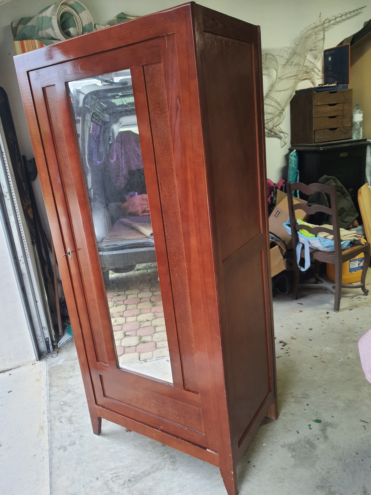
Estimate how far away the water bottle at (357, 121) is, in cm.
338.5
